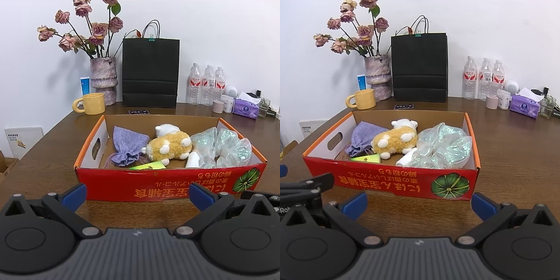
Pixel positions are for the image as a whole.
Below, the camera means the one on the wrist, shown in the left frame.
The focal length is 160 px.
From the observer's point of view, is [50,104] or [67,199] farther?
[50,104]

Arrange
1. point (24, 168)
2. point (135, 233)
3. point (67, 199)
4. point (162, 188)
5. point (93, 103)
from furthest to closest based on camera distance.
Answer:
point (93, 103)
point (24, 168)
point (162, 188)
point (67, 199)
point (135, 233)

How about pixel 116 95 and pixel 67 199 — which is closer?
pixel 67 199

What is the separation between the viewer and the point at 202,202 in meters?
0.108

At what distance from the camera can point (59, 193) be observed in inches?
10.36

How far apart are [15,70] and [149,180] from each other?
1.137 m

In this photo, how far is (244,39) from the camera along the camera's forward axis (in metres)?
0.642

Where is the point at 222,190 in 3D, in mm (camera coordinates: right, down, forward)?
(145, 86, 244)

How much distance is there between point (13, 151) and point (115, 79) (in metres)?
1.077

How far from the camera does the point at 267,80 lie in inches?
28.71

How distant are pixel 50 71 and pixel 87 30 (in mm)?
324

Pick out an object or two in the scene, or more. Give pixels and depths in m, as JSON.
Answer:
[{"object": "brown table", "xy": [49, 155], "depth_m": 0.378}, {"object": "white roll", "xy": [192, 159], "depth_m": 0.309}]

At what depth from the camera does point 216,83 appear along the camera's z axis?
2.446ft

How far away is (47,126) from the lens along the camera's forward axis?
94.9 cm

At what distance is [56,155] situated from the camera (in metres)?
0.376

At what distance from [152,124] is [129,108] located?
0.326m

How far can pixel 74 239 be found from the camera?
0.051 meters

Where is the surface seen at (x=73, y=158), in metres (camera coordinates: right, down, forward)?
(-0.163, 0.045, 0.366)
